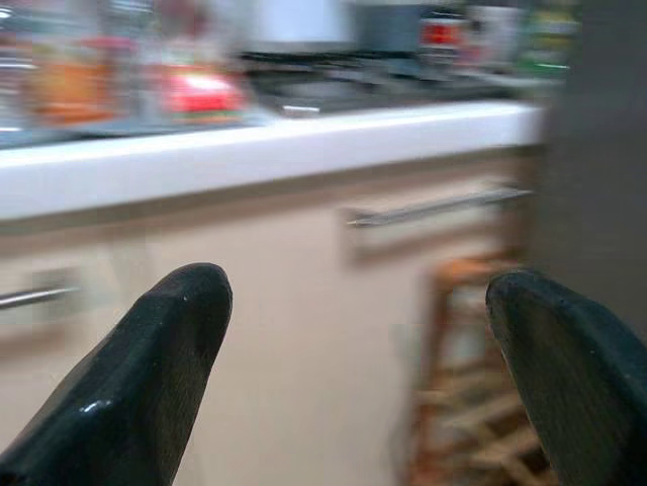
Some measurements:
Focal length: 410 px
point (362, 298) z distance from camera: 16.2 inches
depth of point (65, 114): 10.8 inches
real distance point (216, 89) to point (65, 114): 4.0 inches
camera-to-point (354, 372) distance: 18.1 inches
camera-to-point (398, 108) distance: 14.3 inches
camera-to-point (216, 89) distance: 11.9 inches
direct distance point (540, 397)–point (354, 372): 15.5 inches
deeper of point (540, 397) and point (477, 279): point (477, 279)
